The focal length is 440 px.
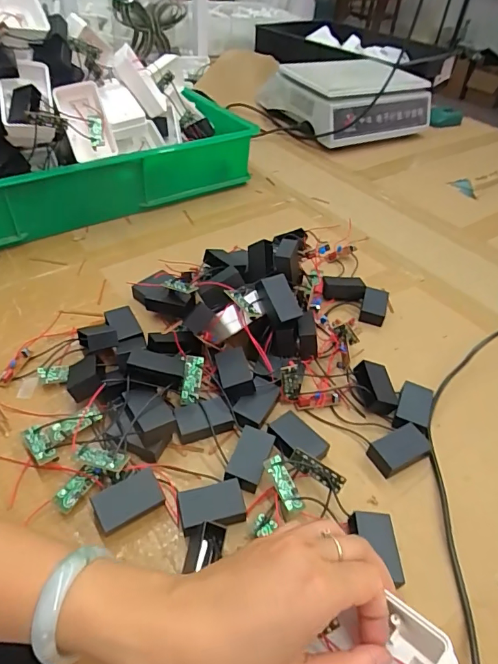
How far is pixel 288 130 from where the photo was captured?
931 millimetres

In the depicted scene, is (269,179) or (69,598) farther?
(269,179)

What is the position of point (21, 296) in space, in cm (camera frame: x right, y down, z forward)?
(-26.6, -4.1, 51.0)

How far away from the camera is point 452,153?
95.6cm

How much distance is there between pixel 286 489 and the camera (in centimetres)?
33.7

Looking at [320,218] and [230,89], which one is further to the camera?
[230,89]

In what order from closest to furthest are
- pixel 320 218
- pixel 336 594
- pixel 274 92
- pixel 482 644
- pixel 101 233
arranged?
pixel 336 594, pixel 482 644, pixel 101 233, pixel 320 218, pixel 274 92

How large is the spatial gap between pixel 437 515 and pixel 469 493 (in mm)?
39

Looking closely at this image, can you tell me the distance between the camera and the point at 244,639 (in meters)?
0.202

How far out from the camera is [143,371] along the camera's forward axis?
37.5cm

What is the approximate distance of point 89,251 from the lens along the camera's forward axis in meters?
0.586

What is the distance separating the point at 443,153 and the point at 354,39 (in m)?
0.580

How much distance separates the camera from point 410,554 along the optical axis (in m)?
0.328

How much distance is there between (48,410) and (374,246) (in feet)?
1.533

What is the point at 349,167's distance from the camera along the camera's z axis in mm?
858

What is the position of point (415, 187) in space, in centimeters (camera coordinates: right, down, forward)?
(30.9, -26.8, 80.9)

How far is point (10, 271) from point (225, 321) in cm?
30.2

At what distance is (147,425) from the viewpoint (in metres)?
0.354

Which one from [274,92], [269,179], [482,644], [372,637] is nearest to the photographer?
[372,637]

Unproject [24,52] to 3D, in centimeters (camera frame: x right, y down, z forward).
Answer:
(-26.8, -33.4, 52.4)

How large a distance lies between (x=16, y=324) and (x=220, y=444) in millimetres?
273

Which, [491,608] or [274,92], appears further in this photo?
[274,92]

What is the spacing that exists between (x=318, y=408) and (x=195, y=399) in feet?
0.388
